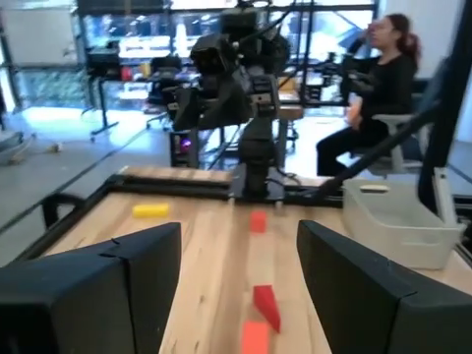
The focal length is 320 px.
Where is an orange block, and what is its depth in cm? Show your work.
Location: (256, 334)
Endpoints: (242, 337), (268, 337)
Size in the image = 268 − 242 = 26 px
Real size ≈ 3.1 cm
Distance from the camera = focal length × real size / size in the image = 320 × 3.1 / 26 = 38.2 cm
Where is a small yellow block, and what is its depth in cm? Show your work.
Location: (146, 210)
Endpoints: (133, 211), (168, 210)
Size in the image = √((168 − 133)² + (211 − 210)²) = 35 px
Real size ≈ 7.7 cm
Distance from the camera = focal length × real size / size in the image = 320 × 7.7 / 35 = 70.4 cm
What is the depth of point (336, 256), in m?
0.078
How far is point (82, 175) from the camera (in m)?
3.012
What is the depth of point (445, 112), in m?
0.622
